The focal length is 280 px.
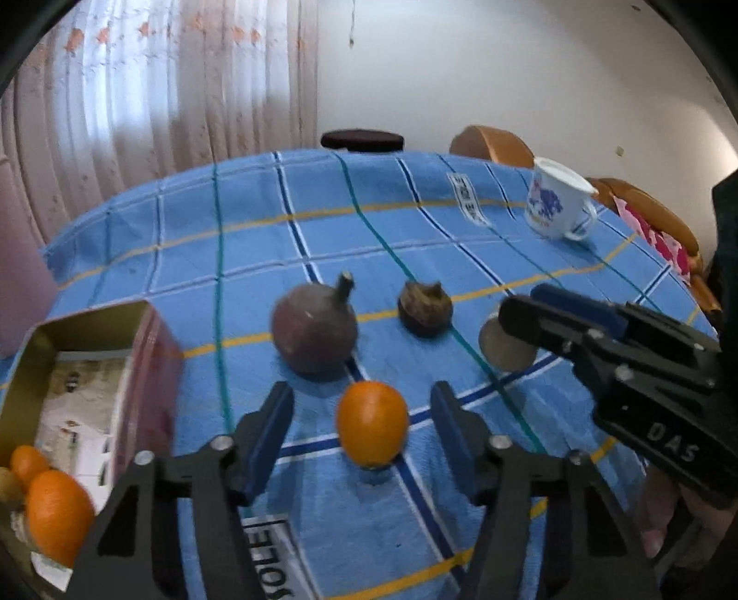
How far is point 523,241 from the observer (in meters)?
0.31

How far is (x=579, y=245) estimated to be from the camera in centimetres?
33.0

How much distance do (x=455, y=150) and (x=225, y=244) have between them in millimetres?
1869

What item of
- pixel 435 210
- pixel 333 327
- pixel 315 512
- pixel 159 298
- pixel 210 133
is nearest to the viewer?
pixel 315 512

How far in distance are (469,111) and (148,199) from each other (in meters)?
2.44

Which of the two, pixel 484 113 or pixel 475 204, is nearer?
pixel 475 204

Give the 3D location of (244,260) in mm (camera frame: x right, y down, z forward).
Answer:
(-112, -37, 237)

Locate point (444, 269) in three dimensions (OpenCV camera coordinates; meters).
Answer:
(0.067, -0.028, 0.245)

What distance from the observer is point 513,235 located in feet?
1.05

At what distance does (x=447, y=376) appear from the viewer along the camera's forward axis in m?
0.16

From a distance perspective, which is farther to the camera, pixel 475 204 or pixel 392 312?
pixel 475 204

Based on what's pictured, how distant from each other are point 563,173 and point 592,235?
4.17 inches

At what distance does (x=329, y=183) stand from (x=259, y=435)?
0.953 ft

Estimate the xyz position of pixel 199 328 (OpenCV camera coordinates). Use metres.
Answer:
(-0.120, 0.019, 0.173)

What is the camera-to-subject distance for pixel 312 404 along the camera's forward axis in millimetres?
142

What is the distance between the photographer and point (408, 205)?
1.075 feet

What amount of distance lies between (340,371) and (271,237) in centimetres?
16.8

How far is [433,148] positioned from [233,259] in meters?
2.39

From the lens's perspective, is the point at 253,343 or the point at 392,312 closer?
the point at 253,343

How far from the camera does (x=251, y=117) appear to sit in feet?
4.23

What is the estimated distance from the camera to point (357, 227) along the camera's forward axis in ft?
0.94

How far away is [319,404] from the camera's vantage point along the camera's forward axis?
14.2 cm

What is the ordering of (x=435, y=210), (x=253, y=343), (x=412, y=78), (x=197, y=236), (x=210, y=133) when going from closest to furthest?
(x=253, y=343)
(x=197, y=236)
(x=435, y=210)
(x=210, y=133)
(x=412, y=78)
